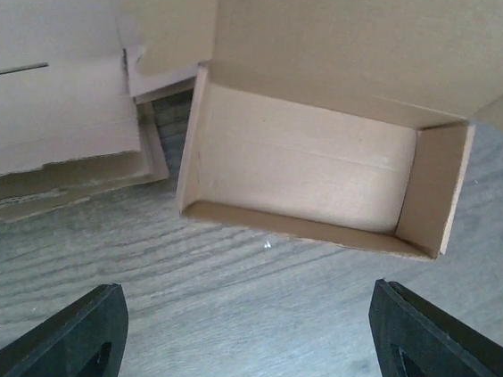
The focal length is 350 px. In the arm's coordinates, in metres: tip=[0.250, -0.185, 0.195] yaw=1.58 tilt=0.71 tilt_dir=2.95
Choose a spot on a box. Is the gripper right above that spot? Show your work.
Box: at (306, 168)
Spot straight below the gripper: (210, 280)
Gap right in the image ≈ 0.073 m
Gap up in the image ≈ 0.084 m
Image right, in the arm's axes = (cos(yaw), sin(yaw)) = (cos(1.58), sin(1.58)) = (-0.009, 1.000)
Image up, in the arm's axes = (-sin(yaw), cos(yaw)) = (-1.000, -0.009)
Move = gap right · image right + gap up · image up = 0.073 · (-0.009, 1.000) + 0.084 · (-1.000, -0.009) = (-0.085, 0.072) m
New position = tip + move = (0.250, -0.185) + (-0.085, 0.072) = (0.165, -0.113) m
Length of the move = √((-0.085)² + 0.072²) = 0.111 m
Lined up (within 0.02 m)? 0.111 ≥ 0.02, so no
